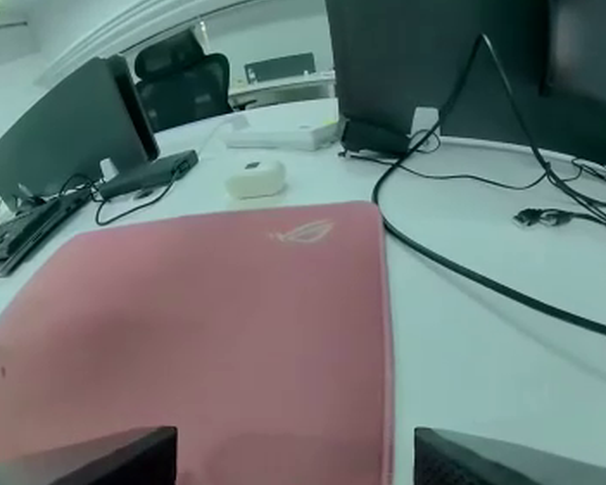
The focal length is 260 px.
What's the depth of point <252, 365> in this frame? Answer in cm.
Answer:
12.8 cm
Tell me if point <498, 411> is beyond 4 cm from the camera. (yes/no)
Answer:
yes
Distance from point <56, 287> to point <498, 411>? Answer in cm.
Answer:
40.7 cm
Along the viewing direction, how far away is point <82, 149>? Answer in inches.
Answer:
19.1 in
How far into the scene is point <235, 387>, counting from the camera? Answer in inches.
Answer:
4.6 in
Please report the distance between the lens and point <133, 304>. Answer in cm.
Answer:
18.2 cm
